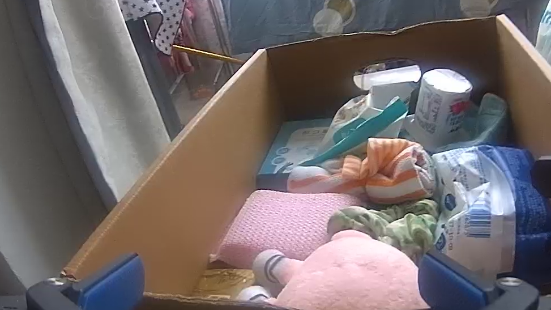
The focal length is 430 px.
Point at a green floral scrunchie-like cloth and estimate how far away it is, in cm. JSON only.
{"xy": [385, 222], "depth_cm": 29.9}
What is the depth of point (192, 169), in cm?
33.5
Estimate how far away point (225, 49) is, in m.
1.79
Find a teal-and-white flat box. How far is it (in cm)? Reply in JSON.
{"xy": [295, 145], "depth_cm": 45.0}
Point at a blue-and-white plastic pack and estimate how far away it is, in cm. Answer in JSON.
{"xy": [493, 208], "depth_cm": 24.9}
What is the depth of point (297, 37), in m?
1.69
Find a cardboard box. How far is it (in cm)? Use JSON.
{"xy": [176, 202], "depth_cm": 30.6}
